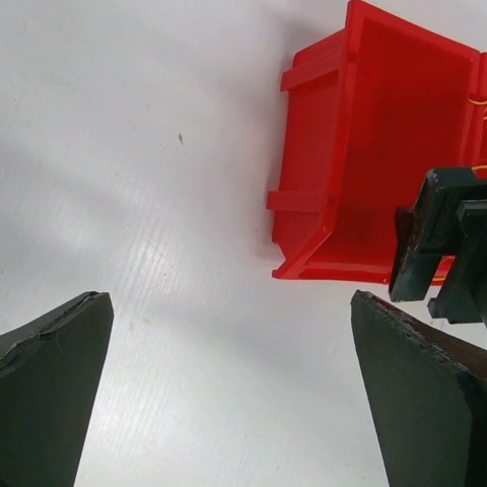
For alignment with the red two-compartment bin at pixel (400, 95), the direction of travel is right.
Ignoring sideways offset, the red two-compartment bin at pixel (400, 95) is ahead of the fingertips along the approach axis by 23.7 centimeters.
